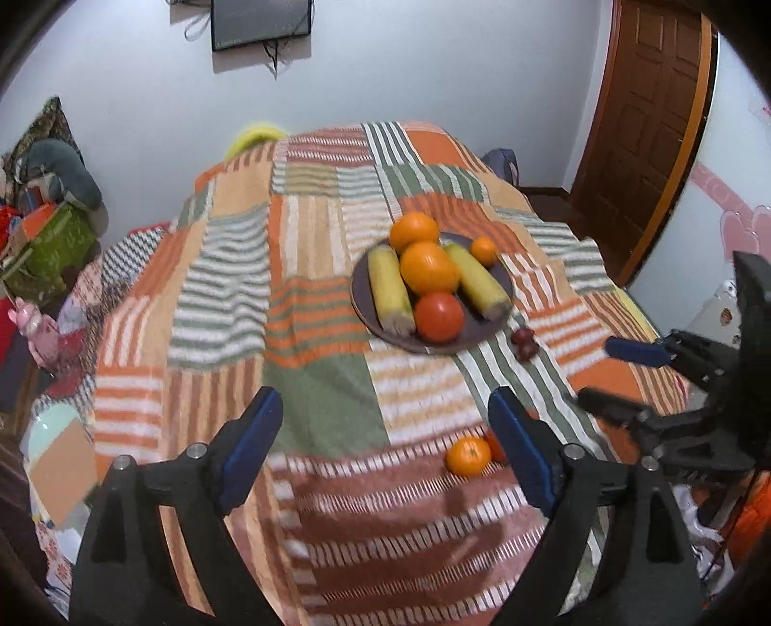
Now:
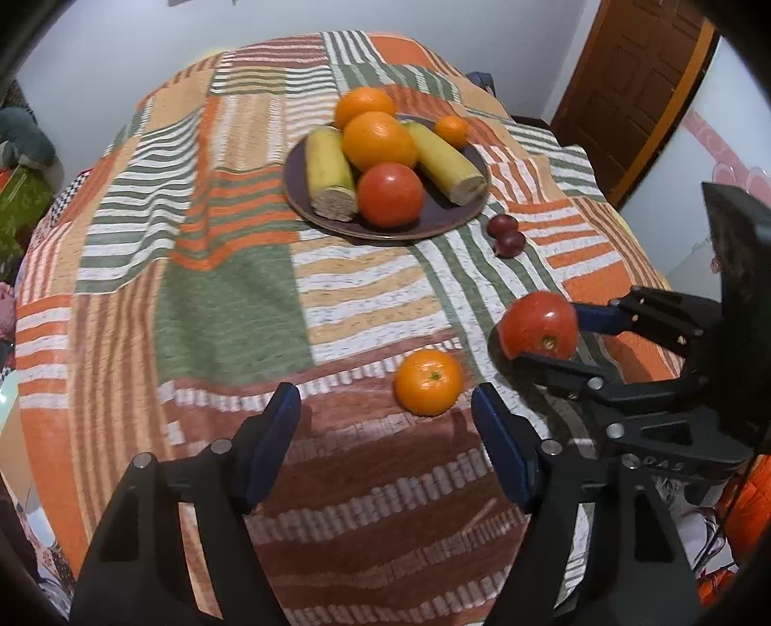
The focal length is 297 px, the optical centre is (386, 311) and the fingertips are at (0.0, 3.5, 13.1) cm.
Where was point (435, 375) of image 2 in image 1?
[472, 450]
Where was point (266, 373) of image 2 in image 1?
[354, 450]
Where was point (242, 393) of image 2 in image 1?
[336, 462]
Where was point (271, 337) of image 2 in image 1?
[356, 424]
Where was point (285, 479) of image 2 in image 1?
[370, 519]
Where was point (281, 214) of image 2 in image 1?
[353, 326]
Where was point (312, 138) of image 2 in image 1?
[375, 260]
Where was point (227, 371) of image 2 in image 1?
[324, 446]
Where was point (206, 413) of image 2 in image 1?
[311, 477]
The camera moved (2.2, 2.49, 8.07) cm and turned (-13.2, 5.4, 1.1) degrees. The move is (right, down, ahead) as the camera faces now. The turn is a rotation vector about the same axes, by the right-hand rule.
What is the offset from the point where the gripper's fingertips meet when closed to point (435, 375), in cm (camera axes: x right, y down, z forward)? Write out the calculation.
Same point in image 1: (472, 450)
Lens distortion: too large to triangulate
Depth by eye ≈ 14.1 cm
Right of the camera = (x - centre x) · depth / focal length = (435 - 386) · 14.1 / 297 = 2.3 cm
Down from the camera = (y - centre y) · depth / focal length = (375 - 311) · 14.1 / 297 = 3.0 cm
From the fingertips = (right, down, depth) - fingertips = (2.3, 3.0, 14.1) - (0.0, 3.5, 13.1) = (2.3, -0.5, 1.0) cm
If I closed now, would that point be between the fingertips? maybe
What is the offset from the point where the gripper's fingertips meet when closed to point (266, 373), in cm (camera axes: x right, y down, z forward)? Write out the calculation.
Same point in image 1: (354, 450)
Lens distortion: too large to triangulate
Depth by eye ≈ 15.6 cm
Right of the camera ≈ -6.8 cm
Down from the camera ≈ 3.6 cm
From the fingertips = (right, down, depth) - fingertips = (-6.8, 3.6, 15.6) - (0.0, 3.5, 13.1) = (-6.8, 0.1, 2.5) cm
If I closed now, would that point be between the fingertips? no
